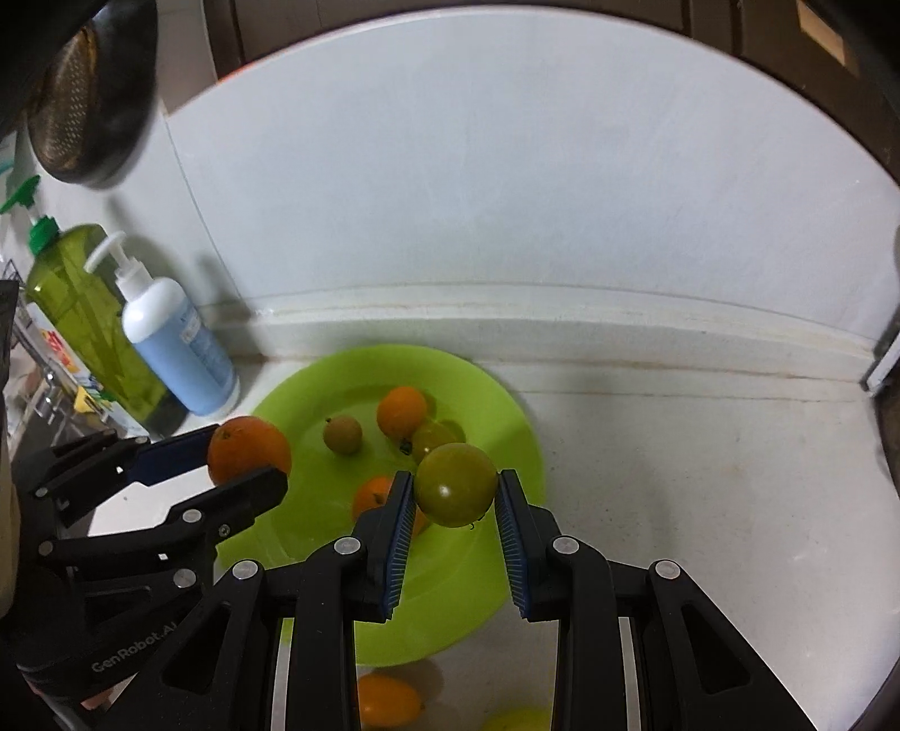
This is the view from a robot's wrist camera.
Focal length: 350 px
Operator: Estimate the distance between the camera and the green tomato.
Robot: The depth is 10.6 cm.
Operator: Teleop here, how wide is the green tomato so I can set the jaws?
Robot: Best guess: 2.8 cm.
